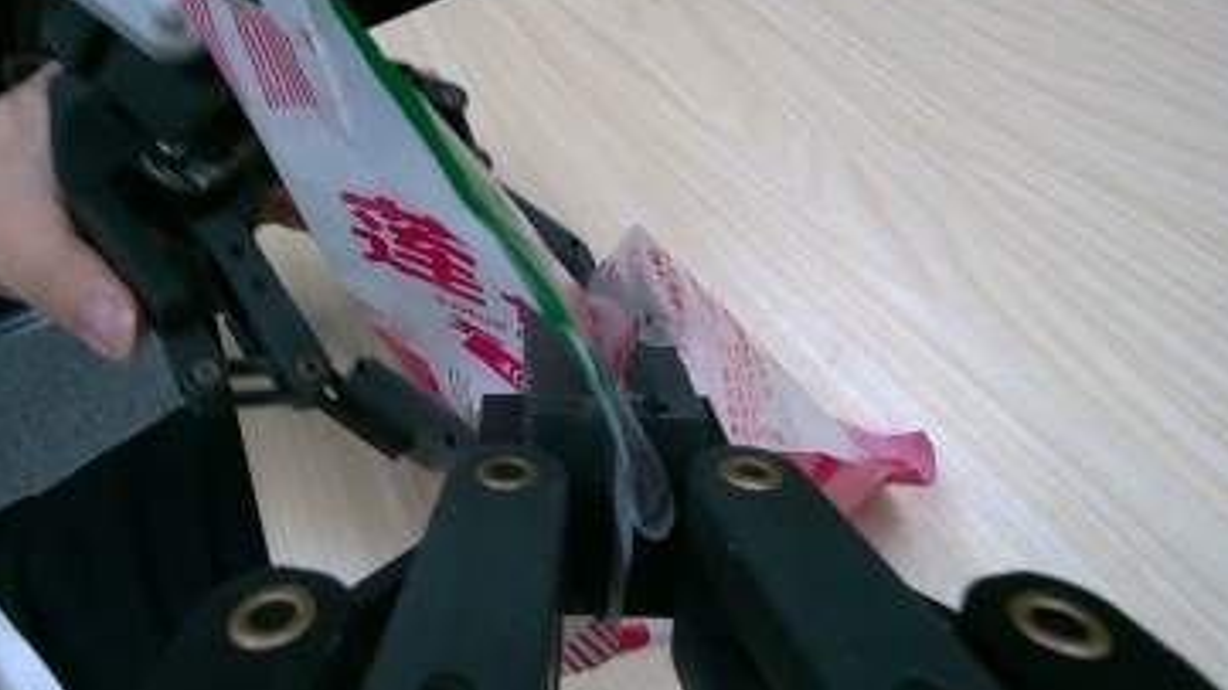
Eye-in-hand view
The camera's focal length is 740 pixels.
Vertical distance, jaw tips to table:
12.6 centimetres
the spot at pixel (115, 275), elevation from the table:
10.5 centimetres
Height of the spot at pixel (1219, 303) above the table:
0.0 centimetres
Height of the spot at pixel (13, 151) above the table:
12.1 centimetres
